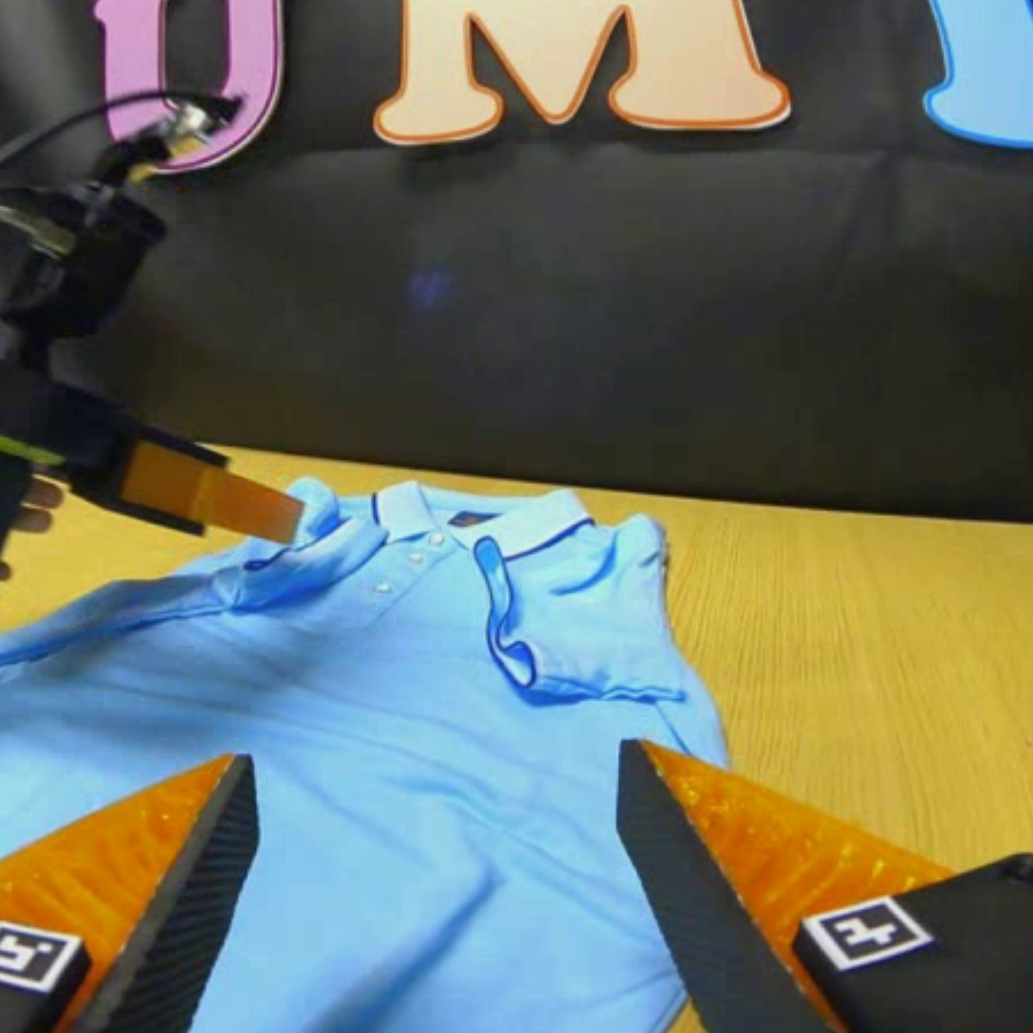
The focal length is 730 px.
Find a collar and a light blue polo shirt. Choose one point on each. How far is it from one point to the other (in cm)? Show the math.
Collar: at (418, 509), depth ≈ 53.7 cm
Light blue polo shirt: at (427, 658), depth ≈ 34.2 cm
Gap across the image ≈ 6.4 cm
Depth gap = 53.7 − 34.2 = 19.5 cm
Total distance = √(gap across the image² + depth gap²) = √(6.4² + 19.5²) = 20.5 cm
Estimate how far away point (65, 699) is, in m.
0.294
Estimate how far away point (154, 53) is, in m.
0.634
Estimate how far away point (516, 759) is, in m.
0.268
